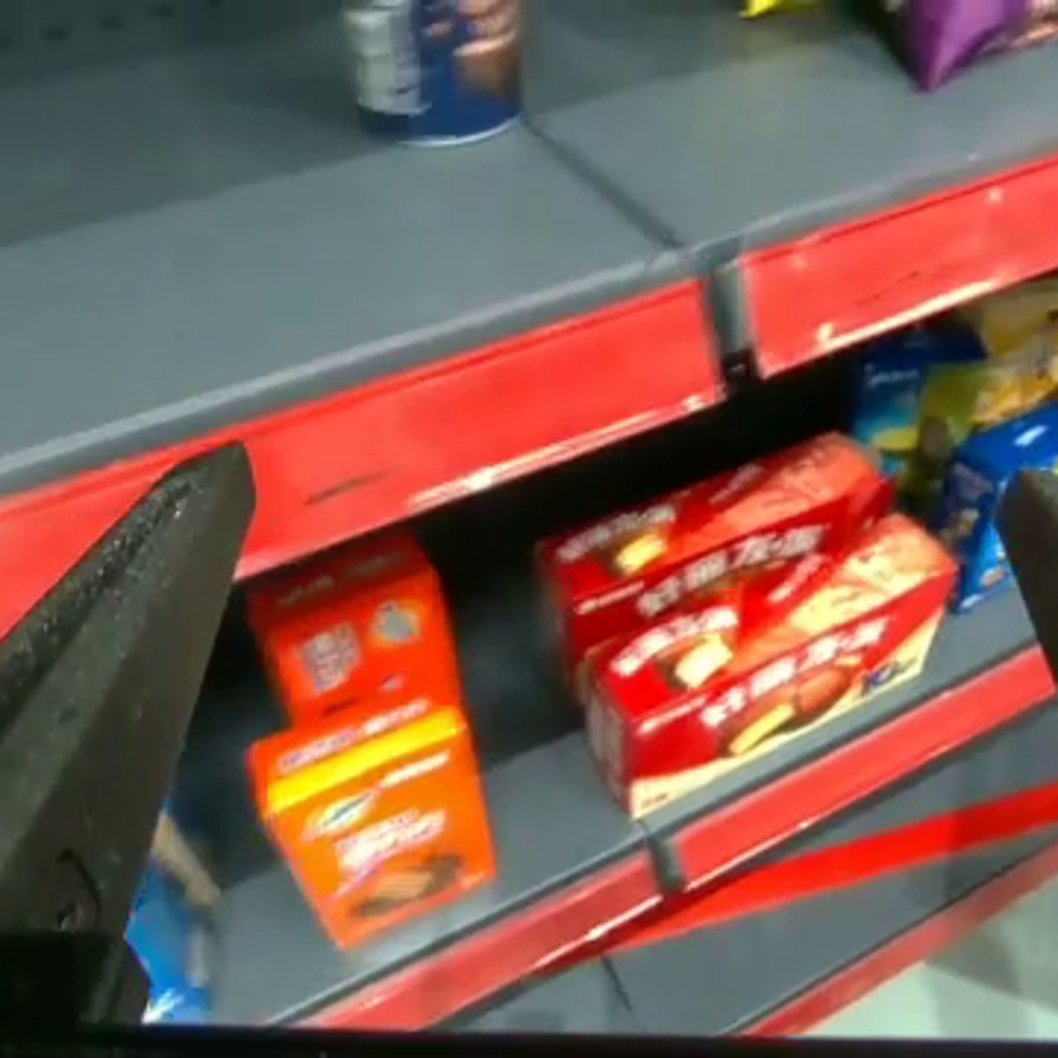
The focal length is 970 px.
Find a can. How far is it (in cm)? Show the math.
Position in the image: (436, 45)
Endpoints: (357, 72), (518, 72)
Size in pixels = 518 - 357 = 161 px
Real size ~ 6.0 cm
Depth = focal length * real size / size in pixels = 970 * 6.0 / 161 = 36.1 cm
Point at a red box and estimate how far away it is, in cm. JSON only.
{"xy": [768, 659], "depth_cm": 56.6}
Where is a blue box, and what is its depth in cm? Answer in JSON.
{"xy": [1050, 439], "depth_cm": 64.7}
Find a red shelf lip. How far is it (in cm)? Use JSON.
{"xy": [991, 233], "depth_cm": 34.7}
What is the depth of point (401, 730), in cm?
47.2
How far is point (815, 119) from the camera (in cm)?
37.1
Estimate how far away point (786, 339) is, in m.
0.323
